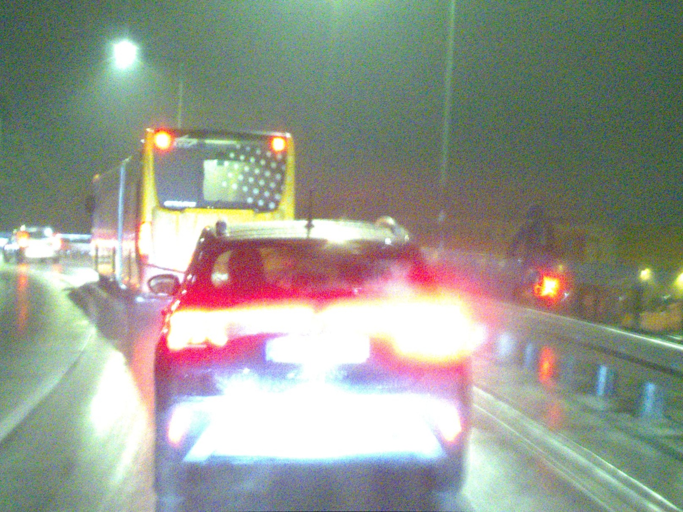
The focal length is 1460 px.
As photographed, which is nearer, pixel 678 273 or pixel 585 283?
pixel 678 273

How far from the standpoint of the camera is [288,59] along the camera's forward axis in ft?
23.4

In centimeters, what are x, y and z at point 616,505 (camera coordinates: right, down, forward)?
(149, 135, 796)

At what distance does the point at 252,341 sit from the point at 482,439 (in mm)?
1222

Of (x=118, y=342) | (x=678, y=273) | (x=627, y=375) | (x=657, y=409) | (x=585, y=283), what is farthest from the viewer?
(x=585, y=283)

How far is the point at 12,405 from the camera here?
12.3 meters

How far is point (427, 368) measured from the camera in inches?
279

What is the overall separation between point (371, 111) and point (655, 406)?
4.83m

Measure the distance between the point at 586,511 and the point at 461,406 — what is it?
1.15 m

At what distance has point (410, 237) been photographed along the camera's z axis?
737 centimetres

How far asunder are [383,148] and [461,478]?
64.0 inches

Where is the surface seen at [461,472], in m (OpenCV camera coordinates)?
(0.58, 1.04, 7.08)

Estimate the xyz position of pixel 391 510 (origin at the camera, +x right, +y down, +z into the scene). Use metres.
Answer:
(0.24, 1.19, 6.90)

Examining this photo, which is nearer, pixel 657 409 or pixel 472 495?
pixel 472 495

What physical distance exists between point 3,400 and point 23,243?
4527 centimetres

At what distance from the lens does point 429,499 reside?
281 inches

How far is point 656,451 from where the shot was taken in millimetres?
9515

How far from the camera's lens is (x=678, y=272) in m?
18.9

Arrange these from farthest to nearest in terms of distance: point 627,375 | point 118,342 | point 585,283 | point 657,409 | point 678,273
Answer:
point 585,283, point 678,273, point 627,375, point 657,409, point 118,342

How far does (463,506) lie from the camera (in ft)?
23.5

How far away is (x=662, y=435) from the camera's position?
32.9 ft

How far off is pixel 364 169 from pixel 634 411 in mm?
4952

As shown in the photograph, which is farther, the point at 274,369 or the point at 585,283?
the point at 585,283
